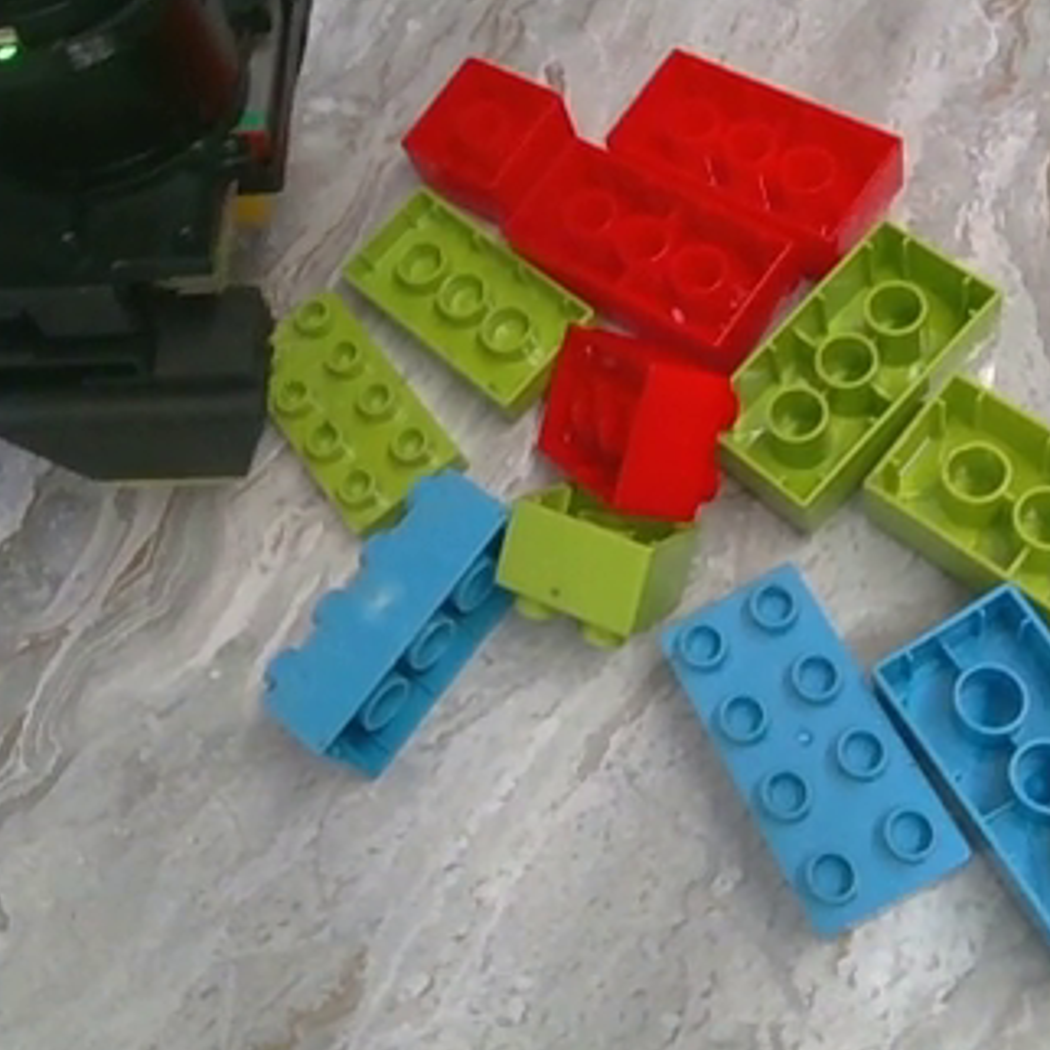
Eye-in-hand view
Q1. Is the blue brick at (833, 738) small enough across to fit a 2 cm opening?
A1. nope

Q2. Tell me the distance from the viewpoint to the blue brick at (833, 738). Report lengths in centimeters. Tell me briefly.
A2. 24.2 cm.

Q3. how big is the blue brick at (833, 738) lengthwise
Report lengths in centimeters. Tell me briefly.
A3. Best guess, 6.3 cm.

